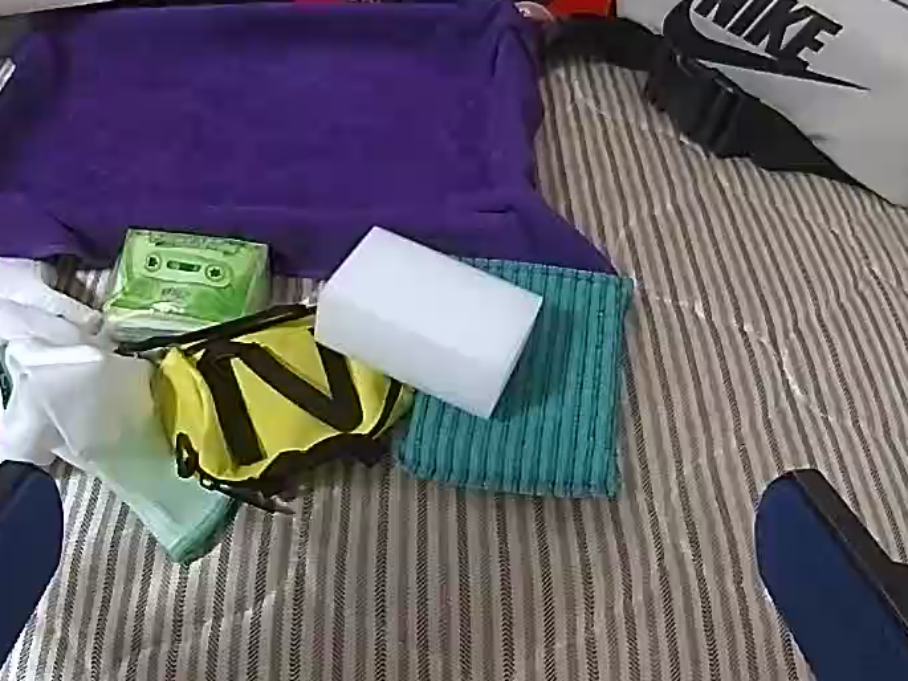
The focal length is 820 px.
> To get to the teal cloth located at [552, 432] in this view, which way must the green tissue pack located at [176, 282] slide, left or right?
right
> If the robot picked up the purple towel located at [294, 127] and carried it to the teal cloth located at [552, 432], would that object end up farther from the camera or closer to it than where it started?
closer
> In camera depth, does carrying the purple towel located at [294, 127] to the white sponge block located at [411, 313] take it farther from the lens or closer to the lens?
closer
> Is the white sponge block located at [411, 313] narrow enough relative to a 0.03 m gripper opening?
no
